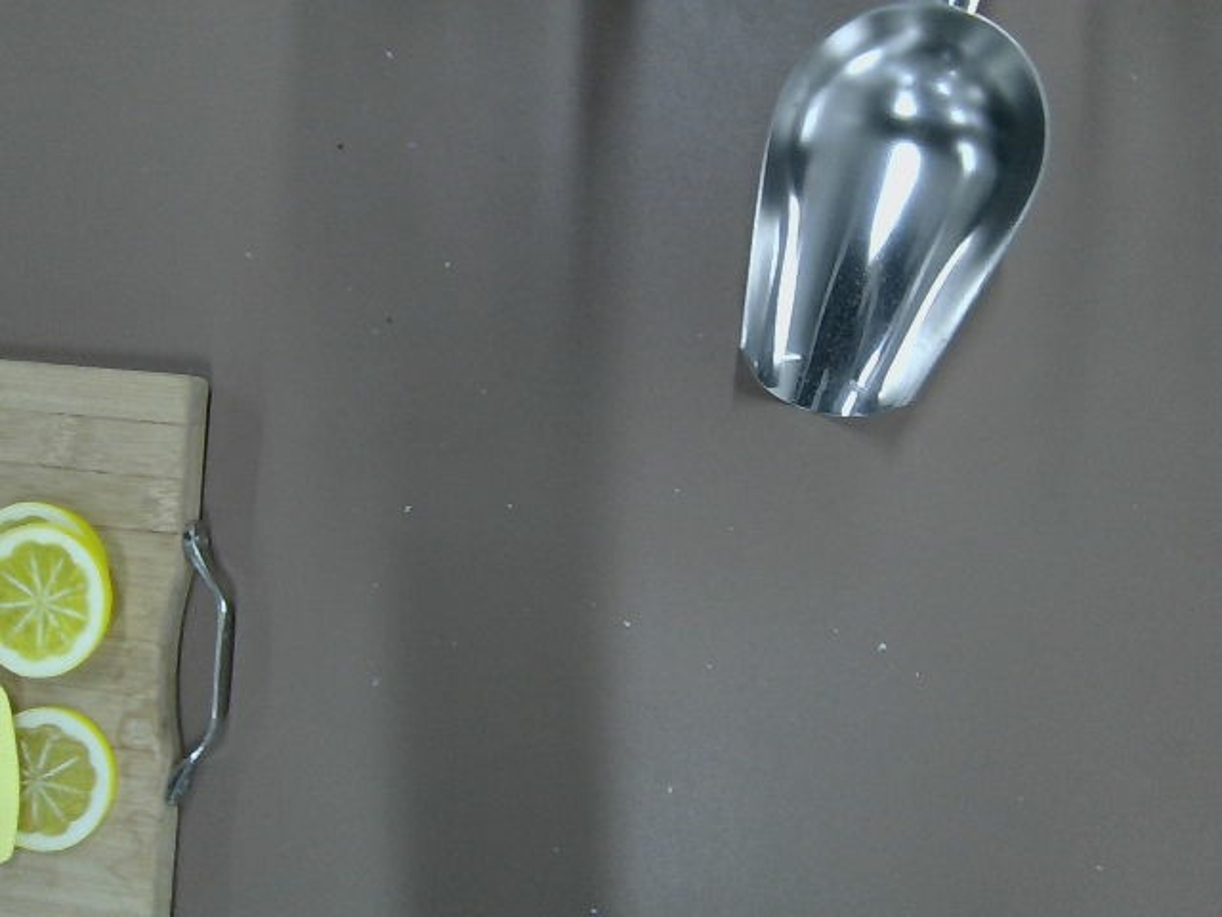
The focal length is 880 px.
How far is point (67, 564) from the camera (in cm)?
34.6
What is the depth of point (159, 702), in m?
0.362
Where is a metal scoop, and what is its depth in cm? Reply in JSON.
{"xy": [905, 142], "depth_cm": 32.7}
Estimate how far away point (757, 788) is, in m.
0.358
